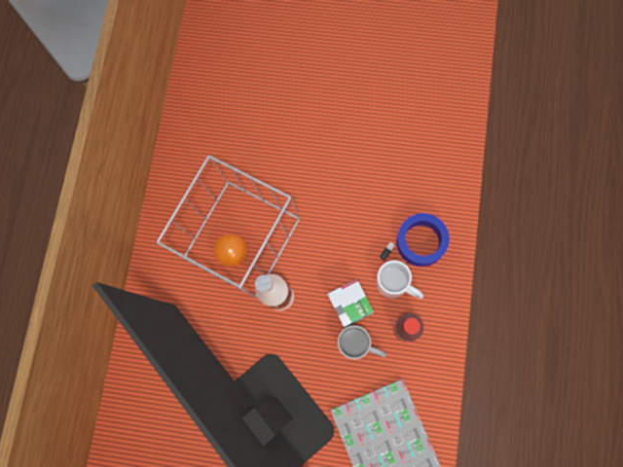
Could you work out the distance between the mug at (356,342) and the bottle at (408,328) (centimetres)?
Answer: 16.1 centimeters
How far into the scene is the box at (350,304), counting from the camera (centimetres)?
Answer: 116.6 centimeters
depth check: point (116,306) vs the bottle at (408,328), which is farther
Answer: the bottle at (408,328)
